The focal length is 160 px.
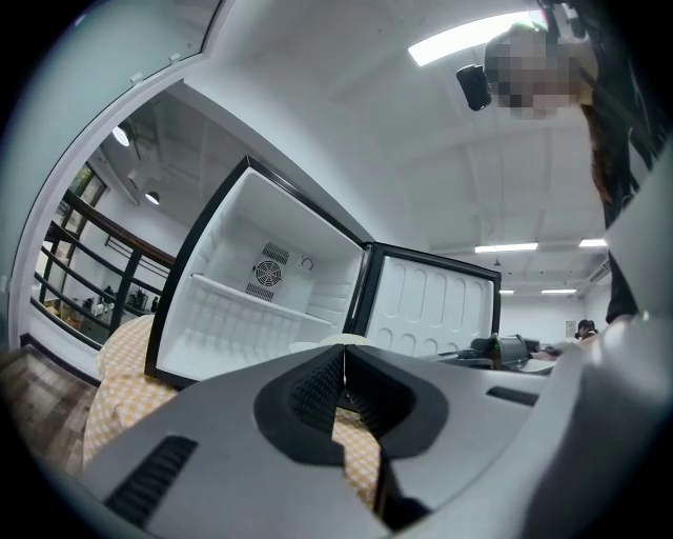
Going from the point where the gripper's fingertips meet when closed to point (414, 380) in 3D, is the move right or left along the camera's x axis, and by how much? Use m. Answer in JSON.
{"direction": "right", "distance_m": 0.026}

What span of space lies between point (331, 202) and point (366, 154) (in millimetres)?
1199

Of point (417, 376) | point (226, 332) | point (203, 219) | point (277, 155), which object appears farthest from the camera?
point (277, 155)

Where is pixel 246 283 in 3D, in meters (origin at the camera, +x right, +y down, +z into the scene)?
(-0.284, 0.045, 0.444)

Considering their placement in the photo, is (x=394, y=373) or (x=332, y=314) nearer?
(x=394, y=373)

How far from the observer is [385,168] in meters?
2.408

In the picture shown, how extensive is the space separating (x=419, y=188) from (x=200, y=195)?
4037mm

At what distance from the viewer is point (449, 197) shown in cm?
263.0

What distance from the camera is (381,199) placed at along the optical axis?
2.337 m

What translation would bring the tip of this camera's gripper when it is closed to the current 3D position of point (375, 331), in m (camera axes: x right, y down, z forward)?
(0.083, 0.103, 0.271)

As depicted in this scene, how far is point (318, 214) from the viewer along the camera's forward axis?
38.0cm

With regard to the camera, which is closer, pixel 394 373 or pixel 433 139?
pixel 394 373

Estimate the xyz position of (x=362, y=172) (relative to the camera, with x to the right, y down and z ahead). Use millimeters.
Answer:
(314, -1362, 2019)

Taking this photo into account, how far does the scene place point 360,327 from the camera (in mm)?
380

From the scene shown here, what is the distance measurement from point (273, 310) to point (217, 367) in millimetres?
257

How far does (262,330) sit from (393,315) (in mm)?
404

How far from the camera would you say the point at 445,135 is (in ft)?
5.586

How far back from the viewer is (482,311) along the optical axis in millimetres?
349

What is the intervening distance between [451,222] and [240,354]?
418.9 centimetres

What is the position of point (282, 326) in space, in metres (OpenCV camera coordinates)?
(-0.197, 0.199, 0.511)

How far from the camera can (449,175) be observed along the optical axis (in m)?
2.250

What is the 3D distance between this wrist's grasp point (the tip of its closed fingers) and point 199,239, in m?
0.289

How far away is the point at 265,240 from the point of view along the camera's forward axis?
490 mm

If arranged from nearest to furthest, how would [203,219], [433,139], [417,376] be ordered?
1. [417,376]
2. [203,219]
3. [433,139]

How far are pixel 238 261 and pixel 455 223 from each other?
4.149 meters

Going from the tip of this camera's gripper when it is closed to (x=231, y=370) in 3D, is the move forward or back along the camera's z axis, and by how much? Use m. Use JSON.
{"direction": "forward", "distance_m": 0.165}

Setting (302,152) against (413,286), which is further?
(302,152)
